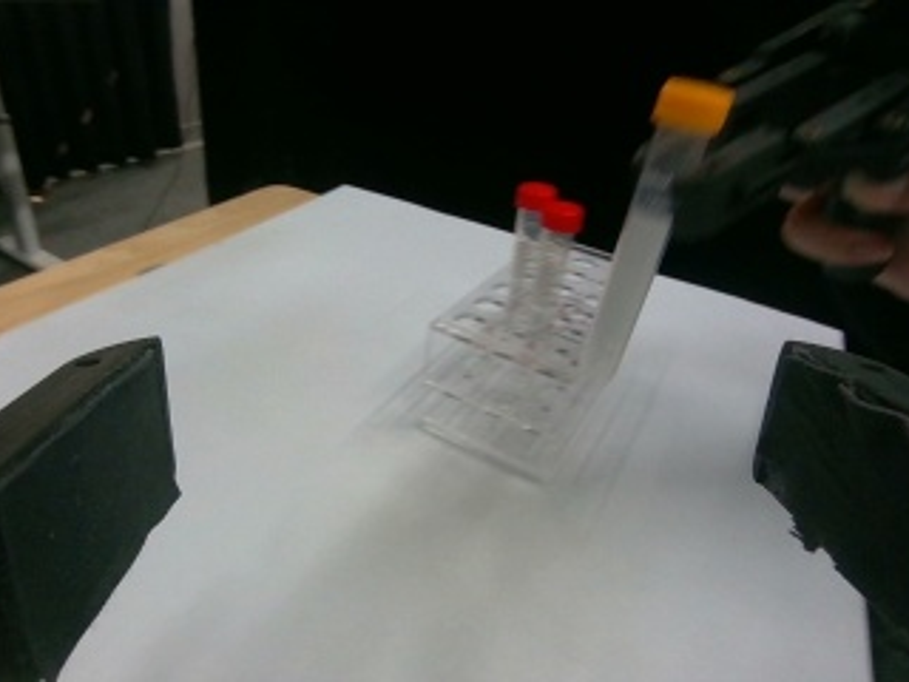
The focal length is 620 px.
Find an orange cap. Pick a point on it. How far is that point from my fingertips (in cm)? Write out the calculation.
Where the fingertips would meet: pixel (458, 382), depth ≈ 11.4 cm
Orange cap: pixel (691, 106), depth ≈ 18.8 cm
Forward = object depth − fingertip depth = 18.8 − 11.4 = 7.4 cm
Right of the fingertips ≈ 7.8 cm
Down from the fingertips ≈ -8.0 cm
Straight-line distance = √(forward² + right² + down²) = √(7.4² + 7.8² + (-8.0)²) = 13.4 cm
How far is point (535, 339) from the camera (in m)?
0.33
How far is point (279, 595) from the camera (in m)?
0.26
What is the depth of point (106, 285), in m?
0.51
